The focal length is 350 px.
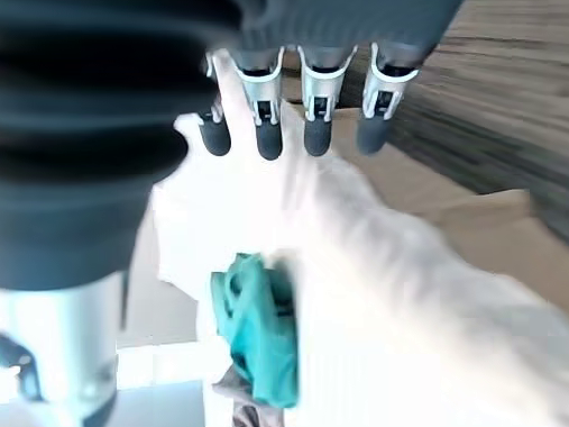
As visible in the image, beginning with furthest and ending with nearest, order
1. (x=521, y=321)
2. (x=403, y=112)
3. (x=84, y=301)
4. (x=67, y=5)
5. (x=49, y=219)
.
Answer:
(x=403, y=112) → (x=521, y=321) → (x=84, y=301) → (x=49, y=219) → (x=67, y=5)

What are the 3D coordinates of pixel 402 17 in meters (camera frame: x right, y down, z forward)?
(0.025, -0.042, 0.076)

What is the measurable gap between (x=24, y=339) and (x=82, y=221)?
0.226 feet

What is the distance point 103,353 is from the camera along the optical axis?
12.6 centimetres

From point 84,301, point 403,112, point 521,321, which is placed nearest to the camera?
point 84,301

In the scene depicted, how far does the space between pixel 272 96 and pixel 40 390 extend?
0.14 m

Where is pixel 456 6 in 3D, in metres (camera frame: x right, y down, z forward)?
(0.036, -0.044, 0.075)

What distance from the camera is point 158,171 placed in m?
0.07

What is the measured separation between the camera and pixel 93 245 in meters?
0.08

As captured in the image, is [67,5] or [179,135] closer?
[67,5]

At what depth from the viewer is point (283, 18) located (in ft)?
0.23

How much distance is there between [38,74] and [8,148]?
0.051 ft

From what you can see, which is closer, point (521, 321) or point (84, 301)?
point (84, 301)

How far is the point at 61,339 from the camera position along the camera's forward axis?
4.40 inches

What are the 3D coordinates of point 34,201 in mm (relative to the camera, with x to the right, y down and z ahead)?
(-45, -2, 63)

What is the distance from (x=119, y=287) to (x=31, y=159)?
0.06m

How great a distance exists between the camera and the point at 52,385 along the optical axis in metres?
0.12

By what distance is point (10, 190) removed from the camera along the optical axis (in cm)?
6.0

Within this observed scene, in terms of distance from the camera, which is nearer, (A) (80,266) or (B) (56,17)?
(B) (56,17)

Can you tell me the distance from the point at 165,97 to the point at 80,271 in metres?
0.04

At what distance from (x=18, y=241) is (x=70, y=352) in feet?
0.21

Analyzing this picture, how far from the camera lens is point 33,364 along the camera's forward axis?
123 millimetres

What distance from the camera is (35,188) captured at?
0.06 m
